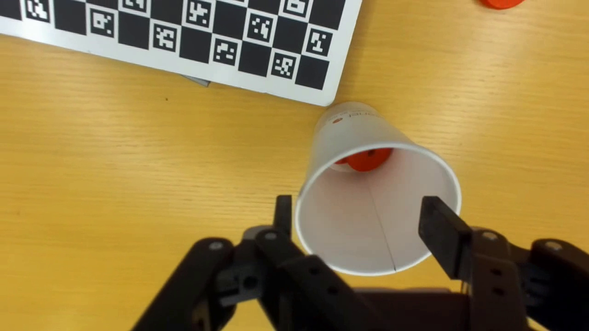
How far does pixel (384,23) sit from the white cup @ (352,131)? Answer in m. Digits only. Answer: 0.098
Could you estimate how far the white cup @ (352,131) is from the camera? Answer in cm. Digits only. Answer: 19.0
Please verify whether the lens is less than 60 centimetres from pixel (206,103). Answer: Yes
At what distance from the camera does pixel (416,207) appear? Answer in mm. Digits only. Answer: 212
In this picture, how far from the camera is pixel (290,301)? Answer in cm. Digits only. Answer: 9.7
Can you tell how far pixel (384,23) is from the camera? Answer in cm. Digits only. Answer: 23.6
